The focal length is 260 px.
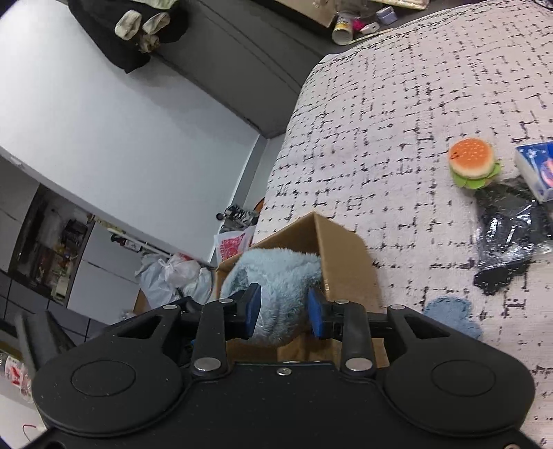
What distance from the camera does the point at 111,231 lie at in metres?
1.272

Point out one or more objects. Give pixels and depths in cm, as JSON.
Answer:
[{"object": "box", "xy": [342, 256], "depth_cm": 20.8}, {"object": "burger plush", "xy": [472, 166], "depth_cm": 17.8}]

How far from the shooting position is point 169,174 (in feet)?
3.984

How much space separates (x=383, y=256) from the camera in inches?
9.99

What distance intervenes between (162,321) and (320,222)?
0.511 ft

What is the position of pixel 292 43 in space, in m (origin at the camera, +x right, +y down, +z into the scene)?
(0.040, -0.829, 0.945)

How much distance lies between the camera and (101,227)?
6.178 feet

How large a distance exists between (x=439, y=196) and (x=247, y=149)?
145.9 cm

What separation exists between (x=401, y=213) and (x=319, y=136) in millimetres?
223

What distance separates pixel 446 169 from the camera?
228 mm

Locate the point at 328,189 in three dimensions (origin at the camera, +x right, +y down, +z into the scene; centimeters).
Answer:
(6.3, -5.4, 35.5)

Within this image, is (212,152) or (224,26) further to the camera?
(212,152)

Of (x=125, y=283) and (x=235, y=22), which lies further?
(x=125, y=283)

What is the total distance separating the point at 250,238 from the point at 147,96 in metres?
0.949

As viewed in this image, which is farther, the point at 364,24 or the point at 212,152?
the point at 212,152

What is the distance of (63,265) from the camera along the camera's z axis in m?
1.723

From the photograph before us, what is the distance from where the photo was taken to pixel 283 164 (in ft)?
1.491

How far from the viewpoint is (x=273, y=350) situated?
0.290 m
